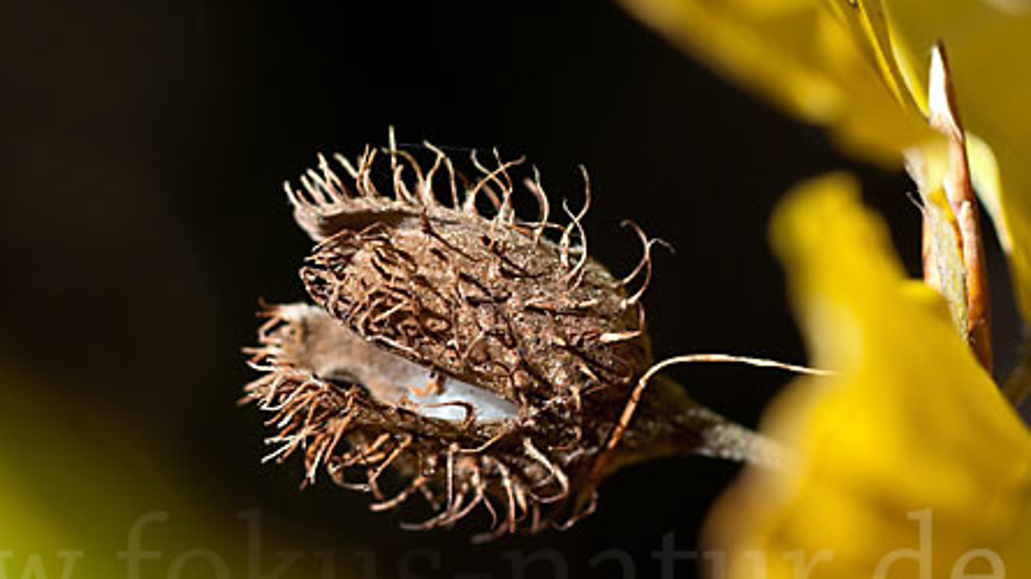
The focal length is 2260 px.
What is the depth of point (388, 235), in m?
0.125
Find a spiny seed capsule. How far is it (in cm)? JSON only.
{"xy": [464, 350], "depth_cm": 12.2}
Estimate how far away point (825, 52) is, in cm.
12.0
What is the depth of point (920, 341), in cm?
9.9
